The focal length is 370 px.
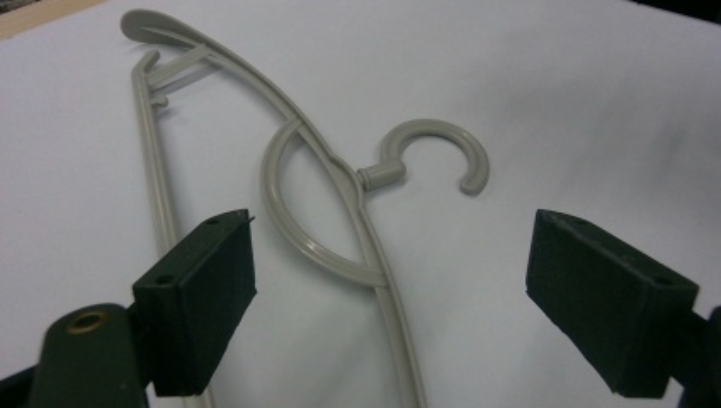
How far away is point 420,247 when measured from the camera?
190mm

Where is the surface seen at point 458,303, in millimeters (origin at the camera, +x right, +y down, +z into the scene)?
(47, 47, 173)

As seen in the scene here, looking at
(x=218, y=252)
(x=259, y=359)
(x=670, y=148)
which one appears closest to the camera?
(x=218, y=252)

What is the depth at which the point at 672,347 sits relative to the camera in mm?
67

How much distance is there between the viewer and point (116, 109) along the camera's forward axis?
0.801ft

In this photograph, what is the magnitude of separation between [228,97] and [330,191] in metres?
0.109

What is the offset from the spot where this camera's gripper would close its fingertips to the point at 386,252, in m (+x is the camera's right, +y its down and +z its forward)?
(0.004, 0.019, 0.076)

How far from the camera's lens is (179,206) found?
200 mm

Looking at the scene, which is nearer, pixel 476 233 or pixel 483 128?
pixel 476 233

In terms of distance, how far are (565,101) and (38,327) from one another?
0.331 m

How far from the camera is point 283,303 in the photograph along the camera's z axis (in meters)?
0.170

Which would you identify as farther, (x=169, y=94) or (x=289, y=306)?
(x=169, y=94)

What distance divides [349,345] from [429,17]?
290 millimetres

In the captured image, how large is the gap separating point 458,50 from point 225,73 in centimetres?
18.3

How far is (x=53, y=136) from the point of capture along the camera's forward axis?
0.227 meters

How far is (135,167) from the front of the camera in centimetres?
21.5

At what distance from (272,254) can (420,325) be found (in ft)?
0.260

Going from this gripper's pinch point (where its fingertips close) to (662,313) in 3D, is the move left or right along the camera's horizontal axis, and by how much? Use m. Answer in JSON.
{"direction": "right", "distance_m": 0.043}

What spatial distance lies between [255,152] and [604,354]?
0.199 metres

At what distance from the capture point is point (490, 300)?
0.175 meters

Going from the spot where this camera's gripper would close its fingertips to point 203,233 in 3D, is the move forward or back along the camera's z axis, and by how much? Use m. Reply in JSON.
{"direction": "back", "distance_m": 0.027}

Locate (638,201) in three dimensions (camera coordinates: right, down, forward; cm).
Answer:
(16.2, -0.1, 21.1)

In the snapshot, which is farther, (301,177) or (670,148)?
(670,148)

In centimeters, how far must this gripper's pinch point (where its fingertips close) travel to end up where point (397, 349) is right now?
7.4

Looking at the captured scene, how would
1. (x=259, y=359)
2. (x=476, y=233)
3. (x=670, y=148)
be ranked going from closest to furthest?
(x=259, y=359) < (x=476, y=233) < (x=670, y=148)

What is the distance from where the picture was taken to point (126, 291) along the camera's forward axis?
0.171 meters

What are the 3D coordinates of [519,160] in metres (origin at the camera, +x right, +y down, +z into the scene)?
(0.100, -0.026, 0.228)
